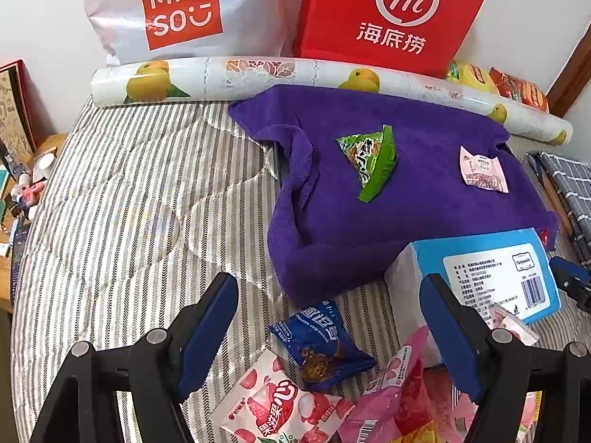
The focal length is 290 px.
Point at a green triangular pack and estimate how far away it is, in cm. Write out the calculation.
Pixel: (372, 161)
Endpoints: (364, 133), (380, 191)
Size in the image = √((380 − 364)² + (191 − 133)²) = 60 px
True size ≈ 5.7 cm
Depth = focal length × true size / size in the image = 290 × 5.7 / 60 = 27.6 cm
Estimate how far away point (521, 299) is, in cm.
18.6
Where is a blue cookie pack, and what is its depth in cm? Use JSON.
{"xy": [320, 346], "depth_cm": 18.0}
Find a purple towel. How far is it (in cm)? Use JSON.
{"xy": [405, 194], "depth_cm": 29.6}
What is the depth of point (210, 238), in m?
0.22
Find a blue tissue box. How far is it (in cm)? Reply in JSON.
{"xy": [491, 279], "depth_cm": 19.0}
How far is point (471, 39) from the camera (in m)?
0.47
